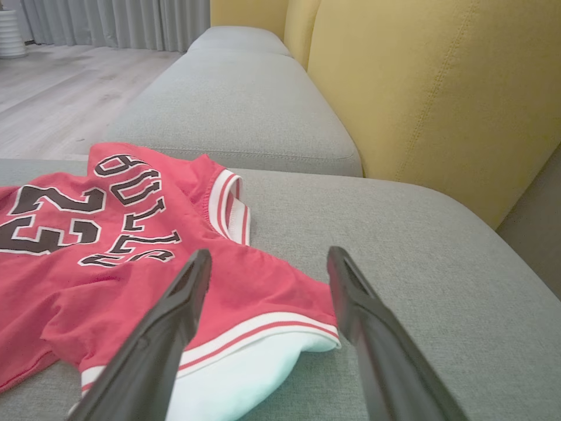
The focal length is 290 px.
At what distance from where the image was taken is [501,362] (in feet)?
0.707

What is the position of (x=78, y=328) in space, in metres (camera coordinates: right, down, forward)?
(-0.126, 0.073, 0.166)

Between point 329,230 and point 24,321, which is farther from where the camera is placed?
point 329,230

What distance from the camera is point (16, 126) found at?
1326 millimetres

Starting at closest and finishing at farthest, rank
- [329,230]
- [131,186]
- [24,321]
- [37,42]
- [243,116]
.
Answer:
[24,321] < [131,186] < [329,230] < [243,116] < [37,42]

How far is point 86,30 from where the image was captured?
304.3 cm

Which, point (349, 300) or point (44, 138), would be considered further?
point (44, 138)

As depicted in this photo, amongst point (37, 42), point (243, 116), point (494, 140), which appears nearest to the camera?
point (494, 140)

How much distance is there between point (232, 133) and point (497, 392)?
0.535 metres

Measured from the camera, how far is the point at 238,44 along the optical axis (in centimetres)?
150.1

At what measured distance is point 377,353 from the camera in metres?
0.067

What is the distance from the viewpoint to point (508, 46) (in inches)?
17.19

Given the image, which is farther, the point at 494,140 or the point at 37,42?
the point at 37,42

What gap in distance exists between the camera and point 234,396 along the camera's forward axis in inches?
5.71

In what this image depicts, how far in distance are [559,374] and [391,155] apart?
427 millimetres

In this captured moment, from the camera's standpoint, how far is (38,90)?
5.796 ft

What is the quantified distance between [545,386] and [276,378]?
0.210 meters

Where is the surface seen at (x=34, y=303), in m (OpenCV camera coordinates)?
(-0.164, 0.062, 0.175)

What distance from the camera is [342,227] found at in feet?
1.055

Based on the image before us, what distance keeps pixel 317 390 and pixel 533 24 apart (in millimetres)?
559

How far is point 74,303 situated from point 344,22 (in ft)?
3.362

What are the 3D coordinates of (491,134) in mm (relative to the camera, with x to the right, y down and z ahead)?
(356, -128, 507)

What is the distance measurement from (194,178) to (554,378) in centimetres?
34.9
